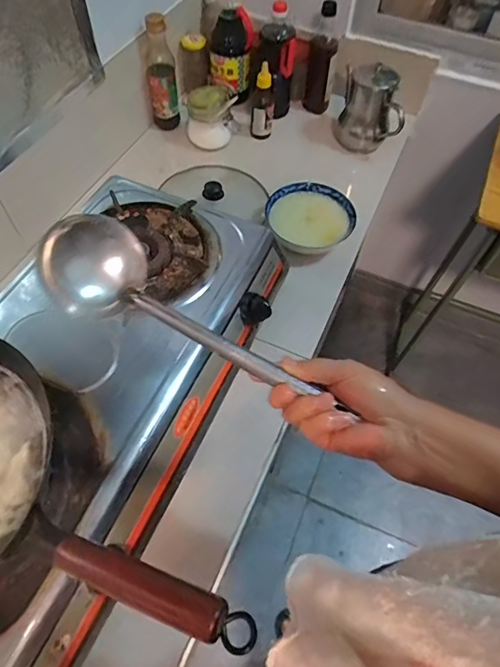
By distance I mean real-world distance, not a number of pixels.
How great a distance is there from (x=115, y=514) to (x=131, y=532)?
0.033 m

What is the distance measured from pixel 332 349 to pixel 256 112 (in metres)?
0.829

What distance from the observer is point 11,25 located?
0.671 meters

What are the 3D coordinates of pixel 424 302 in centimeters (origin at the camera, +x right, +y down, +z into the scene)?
(58.6, -10.3, 154.1)

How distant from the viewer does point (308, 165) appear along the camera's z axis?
3.770 feet

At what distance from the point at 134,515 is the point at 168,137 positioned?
84.5 cm

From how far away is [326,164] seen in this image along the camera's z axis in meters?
1.118

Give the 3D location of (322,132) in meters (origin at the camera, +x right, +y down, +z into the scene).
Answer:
(0.169, -0.473, 1.081)

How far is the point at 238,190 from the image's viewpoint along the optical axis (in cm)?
100.1

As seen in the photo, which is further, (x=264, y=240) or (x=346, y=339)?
(x=346, y=339)

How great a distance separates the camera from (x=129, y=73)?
0.985m

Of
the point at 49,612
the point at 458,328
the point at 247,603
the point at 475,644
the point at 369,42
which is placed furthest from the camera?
the point at 458,328

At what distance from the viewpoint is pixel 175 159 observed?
1095mm

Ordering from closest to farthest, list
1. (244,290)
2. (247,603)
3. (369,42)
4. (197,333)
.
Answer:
(197,333) < (244,290) < (369,42) < (247,603)

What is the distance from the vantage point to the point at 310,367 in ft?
1.321

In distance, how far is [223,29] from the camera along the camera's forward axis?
0.999 meters

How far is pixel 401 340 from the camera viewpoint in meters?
1.584

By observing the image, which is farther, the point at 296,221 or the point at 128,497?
the point at 296,221

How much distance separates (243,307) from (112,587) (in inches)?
17.66

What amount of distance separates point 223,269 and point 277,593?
0.915m

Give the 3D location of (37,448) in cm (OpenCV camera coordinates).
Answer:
(-23.3, 12.5, 50.2)

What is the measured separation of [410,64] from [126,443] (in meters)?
0.991

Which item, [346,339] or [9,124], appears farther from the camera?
[346,339]
